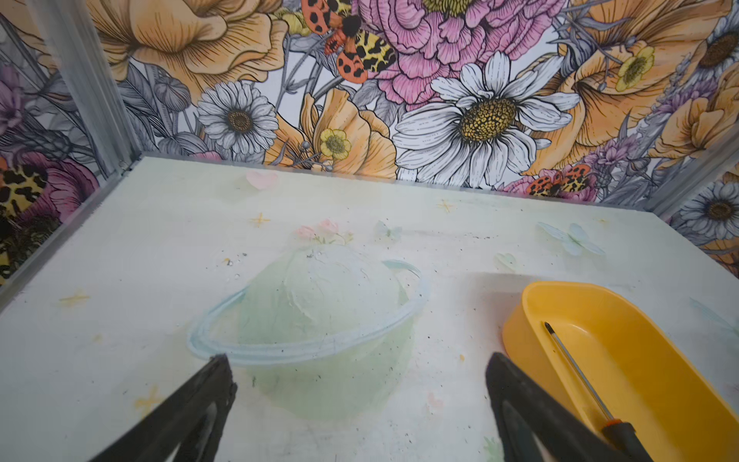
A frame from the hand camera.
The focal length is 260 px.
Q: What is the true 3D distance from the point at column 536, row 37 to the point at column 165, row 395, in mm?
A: Approximately 630 mm.
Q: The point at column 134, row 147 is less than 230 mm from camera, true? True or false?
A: False.
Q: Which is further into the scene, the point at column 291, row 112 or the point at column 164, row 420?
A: The point at column 291, row 112, I'd say.
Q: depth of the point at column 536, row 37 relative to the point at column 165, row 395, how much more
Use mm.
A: Roughly 189 mm.
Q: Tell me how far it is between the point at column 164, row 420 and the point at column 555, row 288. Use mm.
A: Estimated: 373 mm.
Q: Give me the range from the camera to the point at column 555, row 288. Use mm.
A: Looks like 309 mm.
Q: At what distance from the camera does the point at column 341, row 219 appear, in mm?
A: It's roughly 410 mm from the lens.
